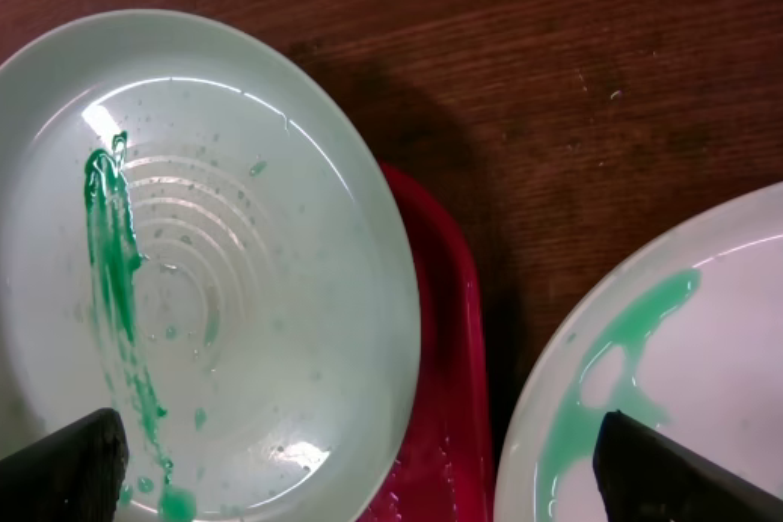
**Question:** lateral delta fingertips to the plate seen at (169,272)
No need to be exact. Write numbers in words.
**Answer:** left sixty-six millimetres

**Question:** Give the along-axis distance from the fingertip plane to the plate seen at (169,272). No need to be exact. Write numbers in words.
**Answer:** seventy-seven millimetres

